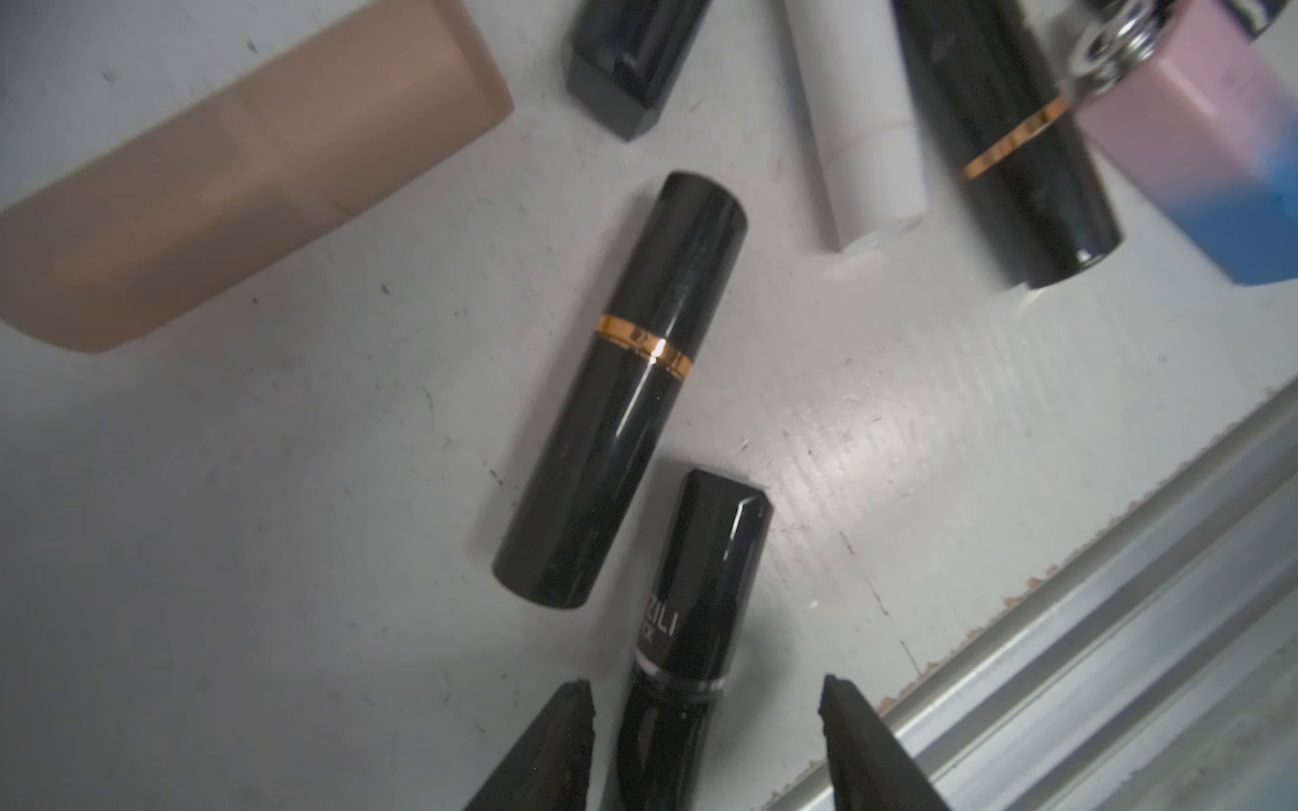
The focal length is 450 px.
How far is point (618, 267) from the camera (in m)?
0.102
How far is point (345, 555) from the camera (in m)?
0.098
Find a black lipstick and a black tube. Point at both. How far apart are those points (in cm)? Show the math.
Black lipstick: at (723, 511), depth ≈ 9.2 cm
Black tube: at (656, 322), depth ≈ 8.5 cm
Offset across the image ≈ 3.7 cm
Depth offset = 9.2 - 8.5 = 0.7 cm
Total distance = √(offset across the image² + depth offset²) = √(3.7² + 0.7²) = 3.8 cm
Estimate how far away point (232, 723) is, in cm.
9.6
